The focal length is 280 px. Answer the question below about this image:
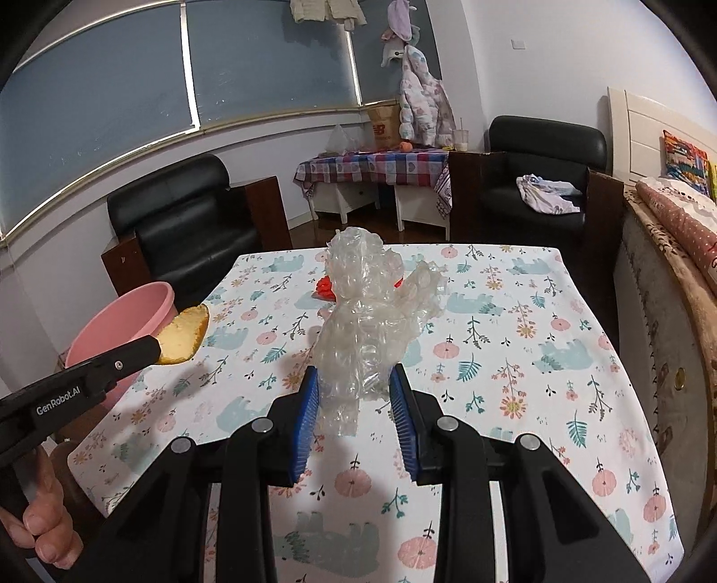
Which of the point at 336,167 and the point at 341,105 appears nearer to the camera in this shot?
the point at 336,167

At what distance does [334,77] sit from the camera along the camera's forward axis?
1.877m

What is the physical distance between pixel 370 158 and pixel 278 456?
179.4 centimetres

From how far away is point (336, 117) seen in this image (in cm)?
206.6

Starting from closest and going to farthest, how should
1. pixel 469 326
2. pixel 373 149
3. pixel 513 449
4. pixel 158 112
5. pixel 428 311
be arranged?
1. pixel 513 449
2. pixel 428 311
3. pixel 469 326
4. pixel 158 112
5. pixel 373 149

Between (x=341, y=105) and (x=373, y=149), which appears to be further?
(x=341, y=105)

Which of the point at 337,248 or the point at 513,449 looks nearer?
the point at 513,449

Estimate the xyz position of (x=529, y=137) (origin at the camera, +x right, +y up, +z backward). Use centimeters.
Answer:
(106.4, 102.3, -121.9)

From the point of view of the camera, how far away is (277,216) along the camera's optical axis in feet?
4.190

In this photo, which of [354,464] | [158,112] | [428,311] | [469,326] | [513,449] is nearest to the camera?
[513,449]

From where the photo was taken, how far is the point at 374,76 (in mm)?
1888

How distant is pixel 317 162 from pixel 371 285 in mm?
2101

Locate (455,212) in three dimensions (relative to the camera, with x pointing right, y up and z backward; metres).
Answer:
(0.538, 0.495, -1.368)

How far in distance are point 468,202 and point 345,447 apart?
139.6 centimetres

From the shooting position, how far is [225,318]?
32.5 centimetres

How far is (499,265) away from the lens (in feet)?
1.085

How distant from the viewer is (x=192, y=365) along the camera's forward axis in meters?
0.260

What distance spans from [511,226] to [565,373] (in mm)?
1188

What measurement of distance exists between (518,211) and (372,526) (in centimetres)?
132.5

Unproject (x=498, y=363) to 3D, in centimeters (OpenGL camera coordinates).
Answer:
(12.1, -5.0, -20.9)

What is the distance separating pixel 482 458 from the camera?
0.060m

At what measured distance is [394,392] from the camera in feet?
0.354

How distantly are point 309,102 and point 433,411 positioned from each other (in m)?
2.492
